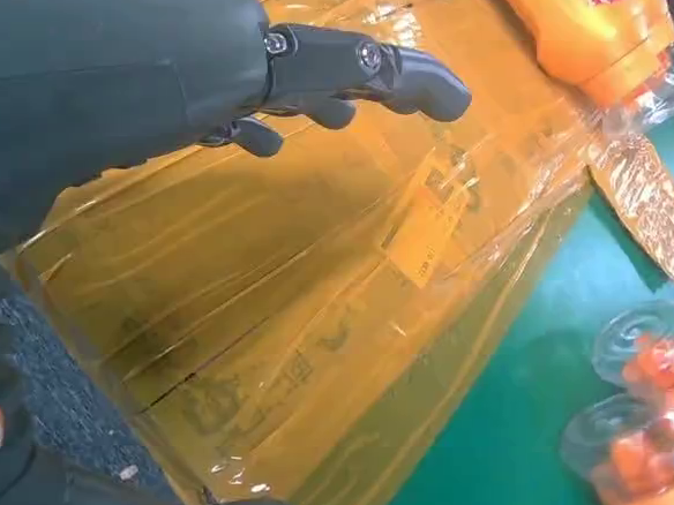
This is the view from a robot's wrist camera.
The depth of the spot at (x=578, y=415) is 275 mm.
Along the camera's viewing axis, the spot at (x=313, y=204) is 226 mm out.
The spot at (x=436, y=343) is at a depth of 239 mm.
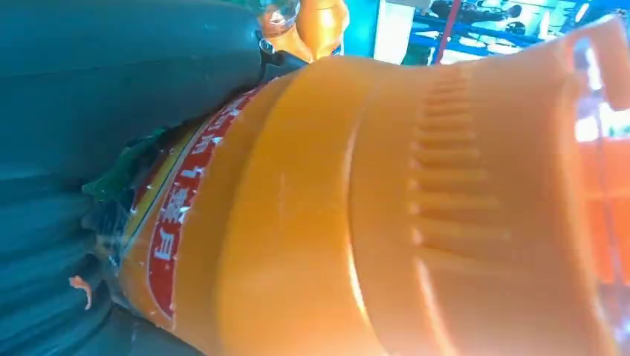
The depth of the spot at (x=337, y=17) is 418 mm.
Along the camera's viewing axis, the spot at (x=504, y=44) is 2594 mm out.
